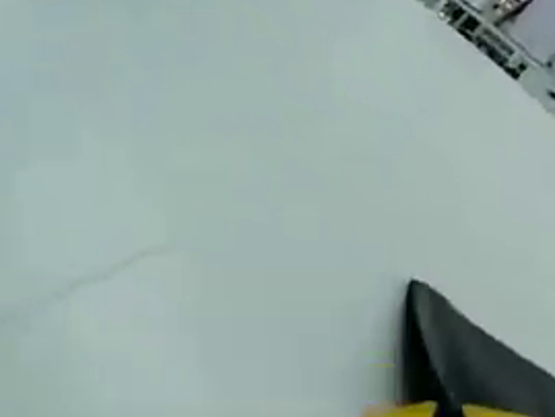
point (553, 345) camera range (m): 0.195
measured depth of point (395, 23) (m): 0.578
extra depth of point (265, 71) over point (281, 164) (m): 0.062
